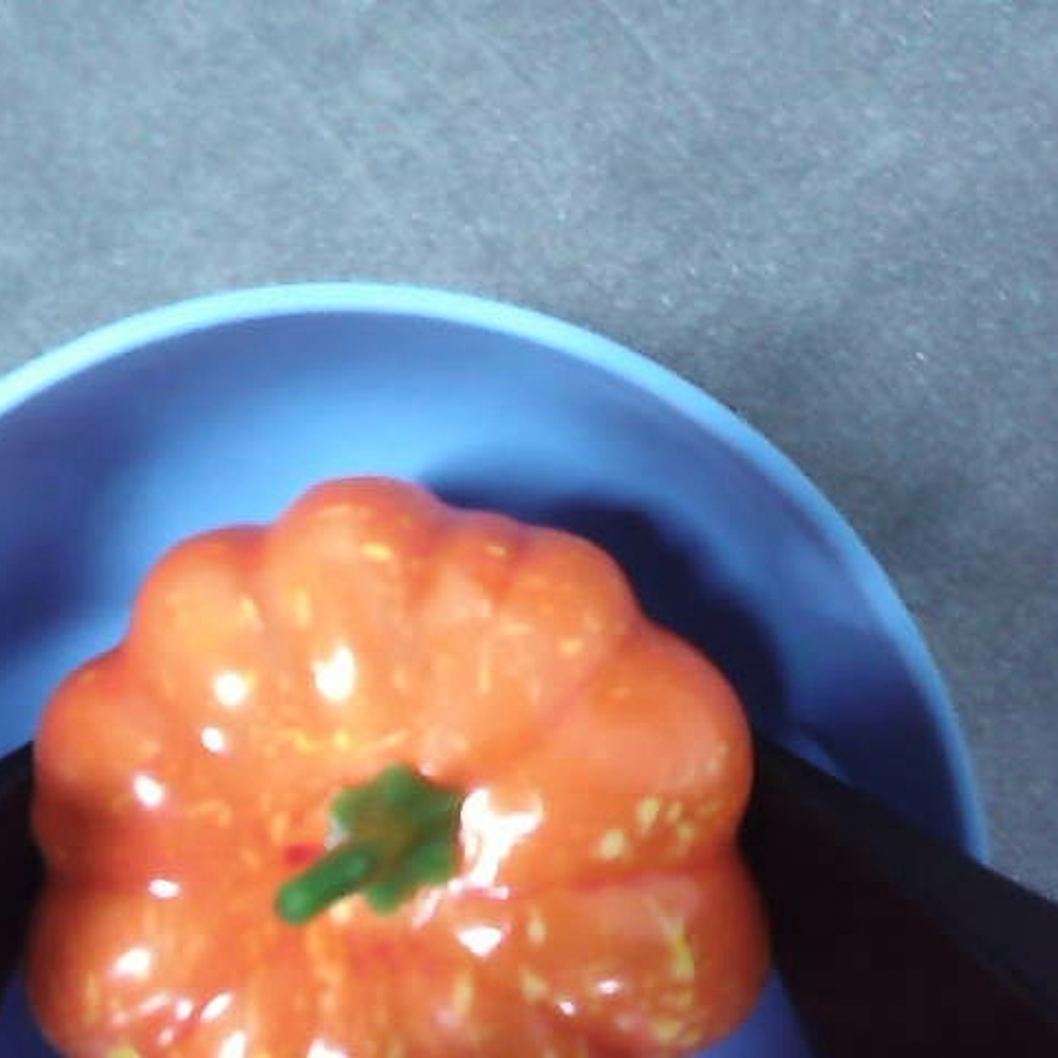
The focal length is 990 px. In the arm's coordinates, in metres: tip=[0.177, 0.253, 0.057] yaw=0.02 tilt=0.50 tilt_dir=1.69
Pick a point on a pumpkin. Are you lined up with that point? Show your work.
Pumpkin: at (397, 829)
Going straight down, the gripper lands at: (402, 764)
Offset right in the image ≈ 0.001 m
Offset up in the image ≈ -0.002 m
Image right, in the arm's axes = (cos(yaw), sin(yaw)) = (cos(0.02), sin(0.02)) = (1.000, 0.020)
Image up, in the arm's axes = (-sin(yaw), cos(yaw)) = (-0.020, 1.000)
Move = offset right × image right + offset up × image up = 0.001 × (1.000, 0.020) + (-0.002) × (-0.020, 1.000) = (0.001, -0.002) m
Goal = tip + move = (0.177, 0.253) + (0.001, -0.002) = (0.178, 0.251) m
Distance to move = √(0.001² + (-0.002)²) = 0.002 m
Lined up (within 0.02 m)? 0.002 < 0.02, so yes
